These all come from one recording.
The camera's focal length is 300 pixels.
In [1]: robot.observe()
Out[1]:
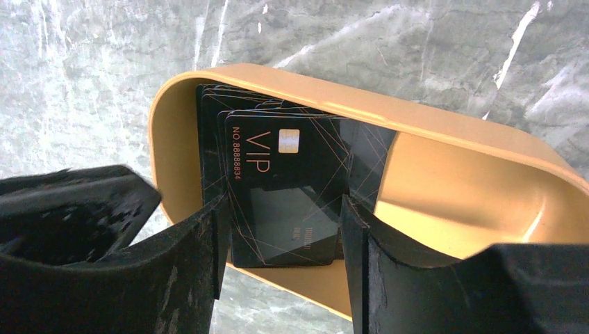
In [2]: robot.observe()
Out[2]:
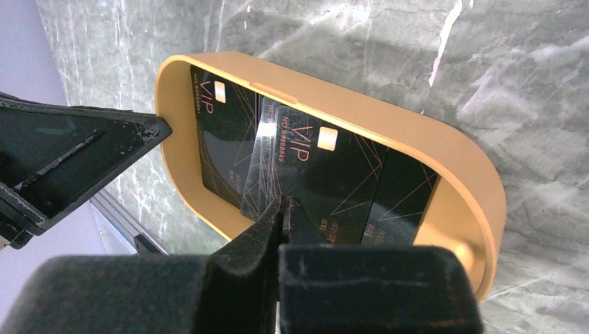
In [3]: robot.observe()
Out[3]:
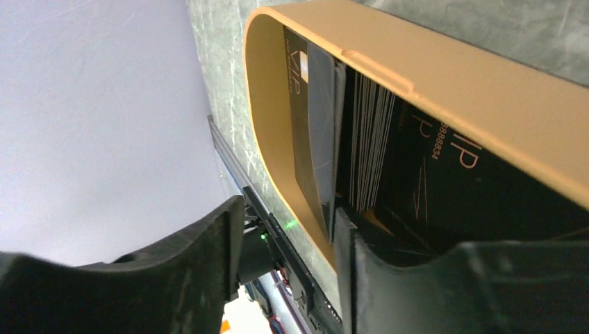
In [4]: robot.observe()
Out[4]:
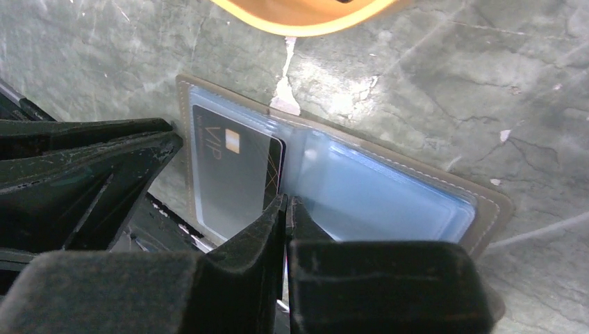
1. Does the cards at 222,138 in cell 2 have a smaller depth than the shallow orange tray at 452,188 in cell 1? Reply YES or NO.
NO
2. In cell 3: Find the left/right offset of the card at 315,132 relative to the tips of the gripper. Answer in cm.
1.2 centimeters to the right
